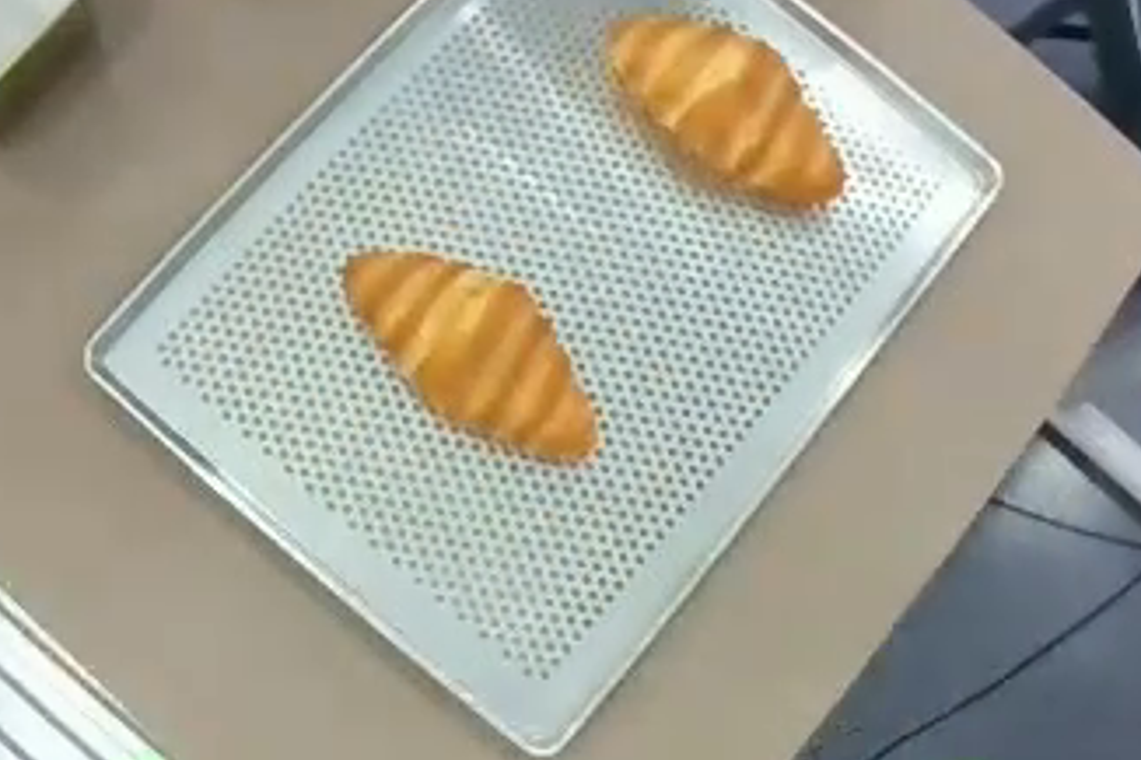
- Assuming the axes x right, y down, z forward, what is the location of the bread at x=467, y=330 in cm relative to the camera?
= (-4.3, -4.3, 58.5)
